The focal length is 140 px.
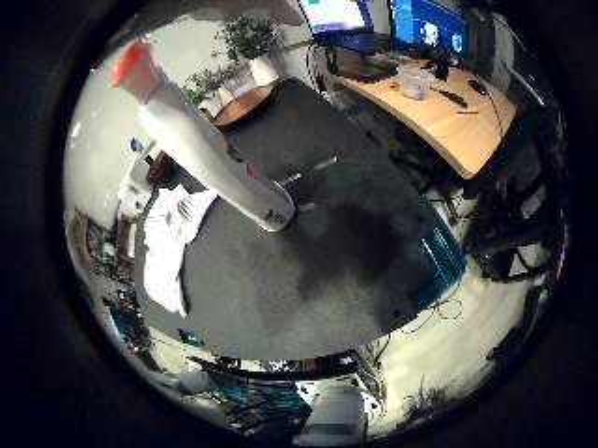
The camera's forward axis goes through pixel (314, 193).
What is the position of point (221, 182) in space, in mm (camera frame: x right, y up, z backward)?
(-75, 5, -95)

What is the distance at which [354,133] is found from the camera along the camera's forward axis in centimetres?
28.0

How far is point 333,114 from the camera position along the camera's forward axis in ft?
1.074

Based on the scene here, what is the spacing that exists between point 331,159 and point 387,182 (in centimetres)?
10.7

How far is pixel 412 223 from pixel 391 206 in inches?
1.54

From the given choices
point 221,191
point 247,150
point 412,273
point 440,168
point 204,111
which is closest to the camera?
point 221,191

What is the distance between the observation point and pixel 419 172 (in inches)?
36.02

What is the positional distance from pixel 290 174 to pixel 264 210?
0.413ft

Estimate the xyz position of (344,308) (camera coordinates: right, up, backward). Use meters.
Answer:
(0.034, -0.152, -0.141)

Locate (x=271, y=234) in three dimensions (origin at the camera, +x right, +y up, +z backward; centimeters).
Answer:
(-7.4, -7.2, -21.0)

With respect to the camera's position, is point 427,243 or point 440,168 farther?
point 440,168

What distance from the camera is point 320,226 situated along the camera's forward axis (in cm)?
20.1

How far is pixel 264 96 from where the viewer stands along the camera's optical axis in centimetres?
43.1

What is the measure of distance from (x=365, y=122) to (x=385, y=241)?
0.925m

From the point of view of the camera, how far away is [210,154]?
8.2 centimetres

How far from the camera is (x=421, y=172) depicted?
0.859m

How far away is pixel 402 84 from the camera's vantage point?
0.300 m

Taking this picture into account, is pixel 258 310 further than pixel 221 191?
Yes

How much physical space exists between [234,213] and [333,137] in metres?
0.254

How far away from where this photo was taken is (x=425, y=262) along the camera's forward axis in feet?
0.474

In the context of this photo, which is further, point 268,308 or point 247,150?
point 247,150

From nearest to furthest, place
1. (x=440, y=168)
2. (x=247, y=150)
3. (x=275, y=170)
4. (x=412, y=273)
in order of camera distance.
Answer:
(x=412, y=273)
(x=275, y=170)
(x=247, y=150)
(x=440, y=168)

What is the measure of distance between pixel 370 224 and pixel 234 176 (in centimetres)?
17.6
